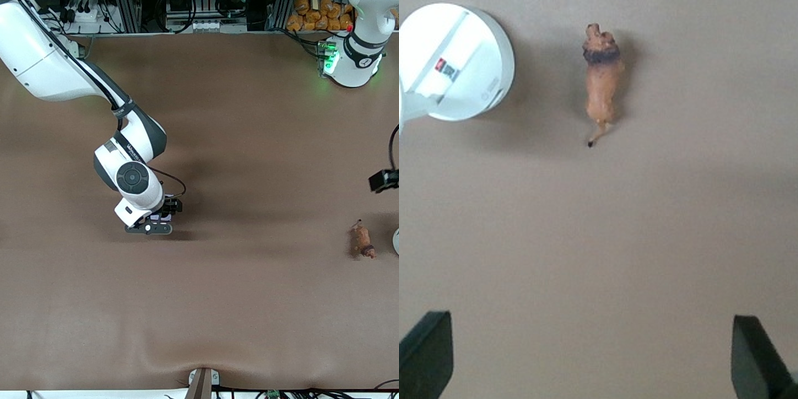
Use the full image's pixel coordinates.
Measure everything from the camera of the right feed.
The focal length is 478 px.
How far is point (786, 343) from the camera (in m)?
0.550
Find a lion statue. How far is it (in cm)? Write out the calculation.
Location: (603, 84)
Opposite edges: (585, 85), (618, 83)
Apparent size = √((618 − 585)² + (85 − 83)²) = 33 px
True size ≈ 3.3 cm
Distance from the camera = focal length × true size / apparent size = 478 × 3.3 / 33 = 47.8 cm
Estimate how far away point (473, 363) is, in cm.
61.8
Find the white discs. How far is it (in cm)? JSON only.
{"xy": [453, 63], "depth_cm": 48.2}
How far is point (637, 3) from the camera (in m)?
0.478
